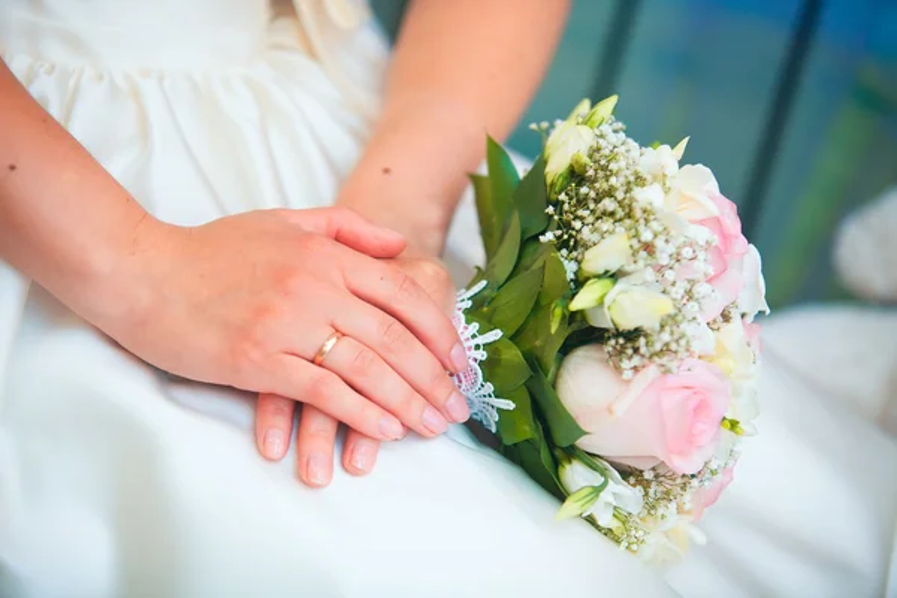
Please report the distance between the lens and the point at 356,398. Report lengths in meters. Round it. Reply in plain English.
The camera sees the point at 356,398 at a depth of 0.58 meters.
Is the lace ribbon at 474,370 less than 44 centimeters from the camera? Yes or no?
no
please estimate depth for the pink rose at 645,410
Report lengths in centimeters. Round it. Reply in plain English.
The pink rose at 645,410 is at a depth of 56 centimeters.
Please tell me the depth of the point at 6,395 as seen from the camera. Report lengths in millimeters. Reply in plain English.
The point at 6,395 has a depth from the camera of 573 millimeters.
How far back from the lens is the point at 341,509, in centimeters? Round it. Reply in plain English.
The point at 341,509 lies at roughly 56 centimeters from the camera.
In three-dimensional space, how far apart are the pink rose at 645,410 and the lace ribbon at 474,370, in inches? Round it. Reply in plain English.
The distance from the pink rose at 645,410 to the lace ribbon at 474,370 is 4 inches.
